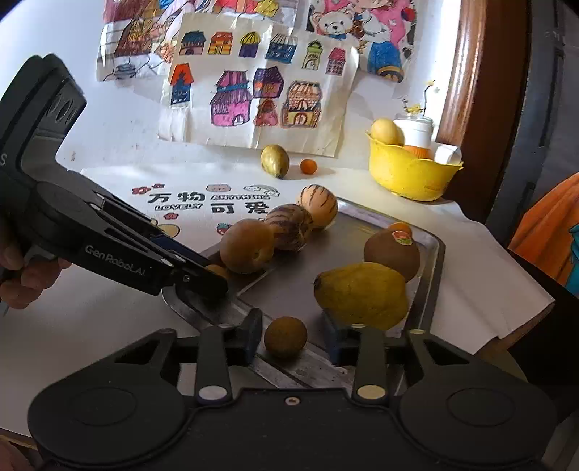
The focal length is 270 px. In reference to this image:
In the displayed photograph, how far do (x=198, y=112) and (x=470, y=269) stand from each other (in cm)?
52.0

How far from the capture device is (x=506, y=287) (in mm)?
291

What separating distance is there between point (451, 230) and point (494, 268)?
0.11 meters

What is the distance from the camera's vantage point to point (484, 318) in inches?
9.12

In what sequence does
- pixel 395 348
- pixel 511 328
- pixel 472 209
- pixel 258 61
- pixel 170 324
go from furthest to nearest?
pixel 472 209 → pixel 258 61 → pixel 511 328 → pixel 170 324 → pixel 395 348

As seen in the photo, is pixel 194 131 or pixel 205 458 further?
pixel 194 131

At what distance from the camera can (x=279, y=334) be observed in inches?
5.98

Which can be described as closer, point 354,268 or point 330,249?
point 354,268

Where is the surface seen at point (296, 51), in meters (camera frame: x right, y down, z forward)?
(0.009, -0.376, 0.416)

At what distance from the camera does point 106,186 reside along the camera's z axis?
1.187ft

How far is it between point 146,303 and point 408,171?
446mm

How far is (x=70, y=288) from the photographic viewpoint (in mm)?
186

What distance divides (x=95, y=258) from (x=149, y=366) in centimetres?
6.8

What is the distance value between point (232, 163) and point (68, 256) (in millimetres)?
454

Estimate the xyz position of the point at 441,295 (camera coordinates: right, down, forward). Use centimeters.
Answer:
(15.8, 4.8, 25.4)

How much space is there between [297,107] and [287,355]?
0.47 metres

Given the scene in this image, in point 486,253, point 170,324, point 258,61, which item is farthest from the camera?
point 258,61

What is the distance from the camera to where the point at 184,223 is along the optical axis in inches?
12.06

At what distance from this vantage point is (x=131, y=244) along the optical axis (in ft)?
0.39

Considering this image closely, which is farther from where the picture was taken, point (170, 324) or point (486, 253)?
point (486, 253)

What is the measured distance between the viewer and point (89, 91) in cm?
33.8

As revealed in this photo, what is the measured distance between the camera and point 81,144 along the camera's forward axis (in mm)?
390

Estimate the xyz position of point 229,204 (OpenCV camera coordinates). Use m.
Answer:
(-0.084, -0.061, 0.361)
